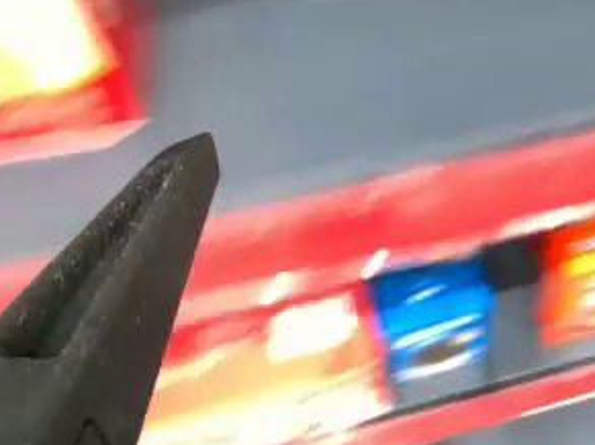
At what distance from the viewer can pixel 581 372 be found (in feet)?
2.148

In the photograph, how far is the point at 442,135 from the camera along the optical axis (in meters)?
0.303

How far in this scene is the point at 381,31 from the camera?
1.116ft

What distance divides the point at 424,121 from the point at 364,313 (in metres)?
0.272

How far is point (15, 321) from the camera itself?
9.1cm

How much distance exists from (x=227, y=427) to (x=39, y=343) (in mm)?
511

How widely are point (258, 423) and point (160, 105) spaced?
330 millimetres

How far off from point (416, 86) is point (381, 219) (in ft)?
0.226

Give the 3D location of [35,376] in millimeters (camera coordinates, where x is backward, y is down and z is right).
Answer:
(-83, 18, -29)

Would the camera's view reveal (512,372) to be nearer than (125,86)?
No

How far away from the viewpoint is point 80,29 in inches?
11.08

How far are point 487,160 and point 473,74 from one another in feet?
0.167

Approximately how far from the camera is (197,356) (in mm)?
558

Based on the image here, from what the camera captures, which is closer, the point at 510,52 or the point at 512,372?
the point at 510,52

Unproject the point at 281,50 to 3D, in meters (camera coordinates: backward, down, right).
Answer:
(-0.346, -0.089, -0.007)

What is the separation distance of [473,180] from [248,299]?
0.119m

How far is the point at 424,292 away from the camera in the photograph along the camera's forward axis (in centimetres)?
57.0

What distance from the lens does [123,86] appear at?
1.023 ft

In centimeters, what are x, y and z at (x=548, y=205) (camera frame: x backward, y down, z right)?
(-30.5, -0.8, 12.1)

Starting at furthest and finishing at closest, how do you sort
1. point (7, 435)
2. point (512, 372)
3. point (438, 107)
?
1. point (512, 372)
2. point (438, 107)
3. point (7, 435)

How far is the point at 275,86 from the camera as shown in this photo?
1.101ft

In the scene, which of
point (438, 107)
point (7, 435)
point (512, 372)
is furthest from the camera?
point (512, 372)
